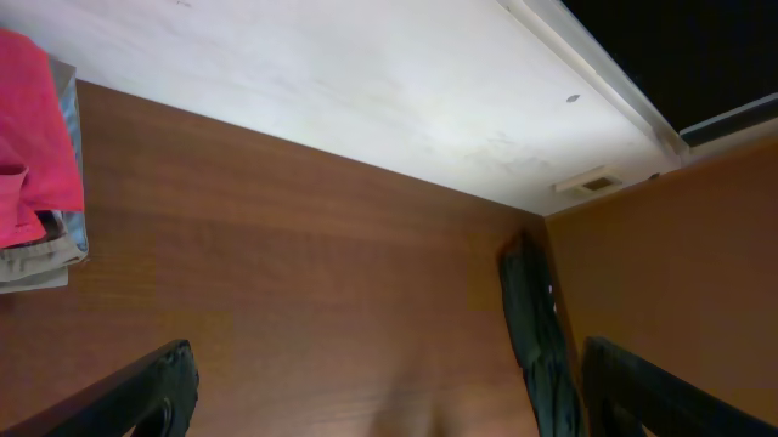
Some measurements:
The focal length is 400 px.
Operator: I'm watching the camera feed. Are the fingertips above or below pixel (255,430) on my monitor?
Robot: above
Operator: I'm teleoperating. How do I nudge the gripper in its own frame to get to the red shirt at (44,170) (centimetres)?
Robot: left: 28.7, down: 3.4, forward: 23.7
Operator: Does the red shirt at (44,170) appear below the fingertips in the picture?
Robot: no
